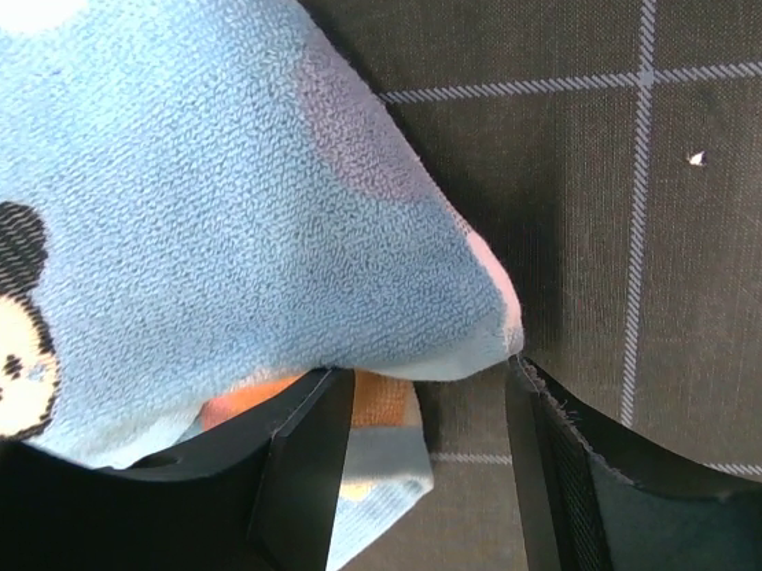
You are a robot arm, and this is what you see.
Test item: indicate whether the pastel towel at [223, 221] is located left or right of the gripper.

left

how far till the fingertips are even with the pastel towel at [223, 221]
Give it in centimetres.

1.7

